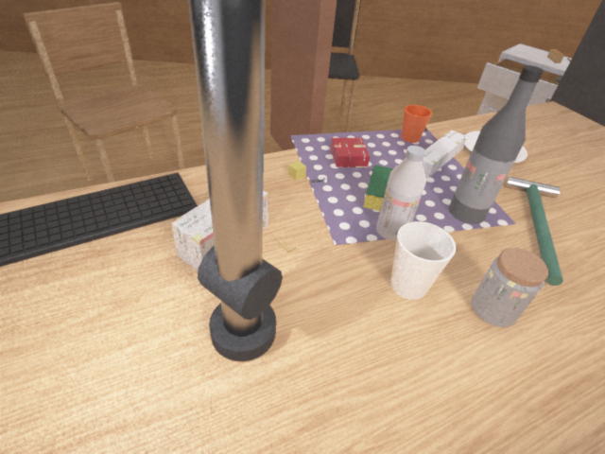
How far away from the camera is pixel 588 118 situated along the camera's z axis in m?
1.223

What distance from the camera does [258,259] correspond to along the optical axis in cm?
44.3

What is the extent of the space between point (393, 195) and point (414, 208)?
0.161ft

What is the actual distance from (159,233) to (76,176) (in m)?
1.842

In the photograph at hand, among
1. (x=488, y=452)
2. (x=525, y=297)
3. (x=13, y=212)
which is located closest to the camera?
(x=488, y=452)

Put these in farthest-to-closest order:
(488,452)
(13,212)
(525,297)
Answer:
(13,212) → (525,297) → (488,452)

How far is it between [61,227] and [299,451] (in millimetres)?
546

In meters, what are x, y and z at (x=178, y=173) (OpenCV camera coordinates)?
(-0.268, -0.115, 0.830)

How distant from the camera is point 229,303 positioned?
455mm

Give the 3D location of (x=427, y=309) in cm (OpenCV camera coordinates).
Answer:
(20.3, 13.4, 62.5)

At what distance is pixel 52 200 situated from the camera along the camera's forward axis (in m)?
0.757

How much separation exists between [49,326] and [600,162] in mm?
1285

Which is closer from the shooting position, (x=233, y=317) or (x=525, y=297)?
(x=233, y=317)

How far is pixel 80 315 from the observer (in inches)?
22.56

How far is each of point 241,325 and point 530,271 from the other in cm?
41.0

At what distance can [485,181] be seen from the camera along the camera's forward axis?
2.367 ft

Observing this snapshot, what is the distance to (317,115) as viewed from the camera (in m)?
2.080

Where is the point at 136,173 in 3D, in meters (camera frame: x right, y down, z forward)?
(-0.976, -0.314, 2.268)

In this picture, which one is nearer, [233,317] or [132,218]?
[233,317]

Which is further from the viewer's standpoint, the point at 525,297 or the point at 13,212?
the point at 13,212

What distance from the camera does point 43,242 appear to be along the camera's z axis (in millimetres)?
652

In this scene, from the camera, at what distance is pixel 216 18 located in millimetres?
265

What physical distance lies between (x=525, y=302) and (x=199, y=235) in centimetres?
49.5
